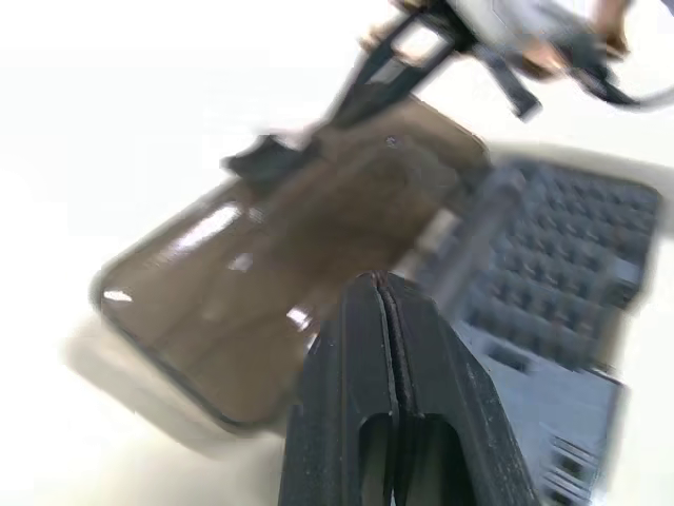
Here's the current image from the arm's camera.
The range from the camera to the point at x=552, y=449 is 128 millimetres.
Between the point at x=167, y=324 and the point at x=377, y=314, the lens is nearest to the point at x=377, y=314.
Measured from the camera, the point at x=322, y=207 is 201 millimetres away.
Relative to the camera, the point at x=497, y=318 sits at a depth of 161 millimetres.
